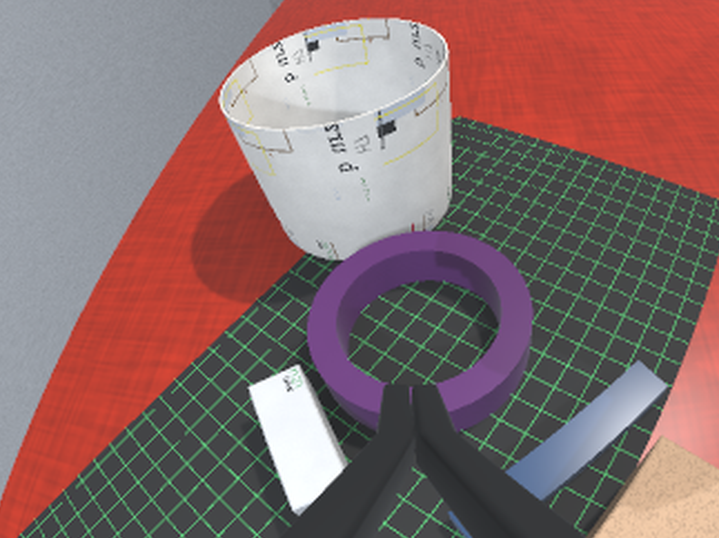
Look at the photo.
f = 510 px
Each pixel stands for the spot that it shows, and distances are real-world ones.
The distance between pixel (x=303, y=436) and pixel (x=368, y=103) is 23.3 cm.
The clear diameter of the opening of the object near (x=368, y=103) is 12.5 cm.
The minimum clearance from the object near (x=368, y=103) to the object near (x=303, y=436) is 8.2 cm.
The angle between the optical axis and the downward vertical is 43°.
